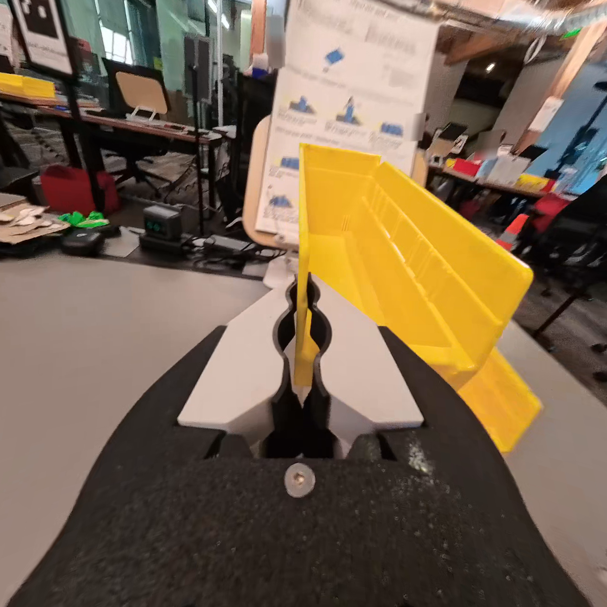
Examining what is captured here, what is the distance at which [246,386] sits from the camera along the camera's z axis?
0.239 feet

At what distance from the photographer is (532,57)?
4.73 metres

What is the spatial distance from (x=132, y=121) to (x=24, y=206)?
2.15 meters

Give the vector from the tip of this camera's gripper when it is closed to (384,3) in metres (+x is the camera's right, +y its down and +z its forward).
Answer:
(0.148, -0.533, 0.312)

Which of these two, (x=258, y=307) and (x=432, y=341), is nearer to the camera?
(x=258, y=307)

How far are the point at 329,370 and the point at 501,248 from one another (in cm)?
12.7

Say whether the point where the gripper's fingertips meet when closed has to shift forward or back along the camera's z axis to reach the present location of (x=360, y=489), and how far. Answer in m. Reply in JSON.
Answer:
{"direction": "back", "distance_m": 0.104}

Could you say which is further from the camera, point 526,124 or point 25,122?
point 526,124

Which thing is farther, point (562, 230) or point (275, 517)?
point (562, 230)

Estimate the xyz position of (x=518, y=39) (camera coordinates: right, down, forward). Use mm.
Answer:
(3748, -4615, 4450)

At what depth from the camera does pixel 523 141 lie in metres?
4.55

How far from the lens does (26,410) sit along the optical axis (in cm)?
28.5

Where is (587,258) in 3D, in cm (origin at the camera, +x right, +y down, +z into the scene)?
(330.6, -52.7, 296.0)

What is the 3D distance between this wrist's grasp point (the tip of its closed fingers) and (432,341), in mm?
98

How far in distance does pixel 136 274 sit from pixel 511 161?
9.847ft

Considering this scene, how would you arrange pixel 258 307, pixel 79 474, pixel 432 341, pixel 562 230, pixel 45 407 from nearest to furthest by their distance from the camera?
pixel 258 307, pixel 432 341, pixel 79 474, pixel 45 407, pixel 562 230

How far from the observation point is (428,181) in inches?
171.60

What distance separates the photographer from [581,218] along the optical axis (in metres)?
2.10

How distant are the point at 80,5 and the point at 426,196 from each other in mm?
8117

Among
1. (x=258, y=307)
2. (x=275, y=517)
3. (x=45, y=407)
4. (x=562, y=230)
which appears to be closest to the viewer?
(x=275, y=517)

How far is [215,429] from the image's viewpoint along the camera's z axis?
6.3cm

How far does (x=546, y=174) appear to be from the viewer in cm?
424.8

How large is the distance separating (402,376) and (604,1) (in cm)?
644.1

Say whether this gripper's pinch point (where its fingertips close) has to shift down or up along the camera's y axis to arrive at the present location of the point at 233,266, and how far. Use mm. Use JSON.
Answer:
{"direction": "up", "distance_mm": 76}

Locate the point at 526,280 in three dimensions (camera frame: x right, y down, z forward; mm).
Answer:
(107, -11, 122)

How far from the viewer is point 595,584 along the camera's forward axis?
252 millimetres

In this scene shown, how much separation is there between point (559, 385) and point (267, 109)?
173.2 centimetres
